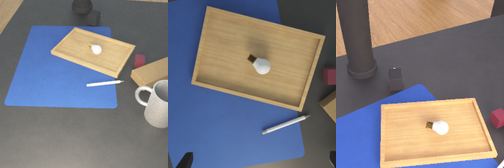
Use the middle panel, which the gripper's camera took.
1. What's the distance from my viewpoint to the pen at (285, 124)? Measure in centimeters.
~46.0 cm.
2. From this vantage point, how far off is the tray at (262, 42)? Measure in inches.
~16.7 in.
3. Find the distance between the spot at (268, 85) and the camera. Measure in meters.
~0.445 m.
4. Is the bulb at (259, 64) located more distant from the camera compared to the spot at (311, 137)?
No.
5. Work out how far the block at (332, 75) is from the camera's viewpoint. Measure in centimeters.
~41.4 cm.
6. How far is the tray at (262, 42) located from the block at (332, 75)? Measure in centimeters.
~15.3 cm.
